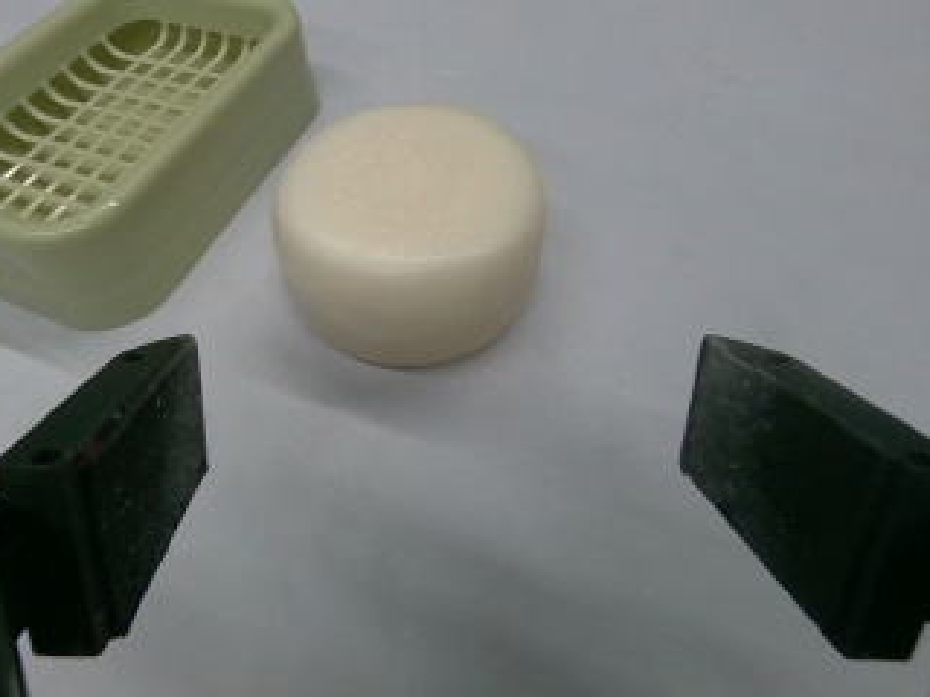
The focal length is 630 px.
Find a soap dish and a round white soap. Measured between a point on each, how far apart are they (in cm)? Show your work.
Soap dish: at (65, 178), depth ≈ 18.3 cm
Round white soap: at (411, 207), depth ≈ 14.0 cm
Difference across the image ≈ 10.1 cm
Depth difference = 18.3 - 14.0 = 4.3 cm
Distance = √(difference across the image² + depth difference²) = √(10.1² + 4.3²) = 11.0 cm
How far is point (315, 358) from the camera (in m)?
0.163
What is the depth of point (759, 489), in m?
0.083
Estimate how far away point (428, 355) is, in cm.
14.8
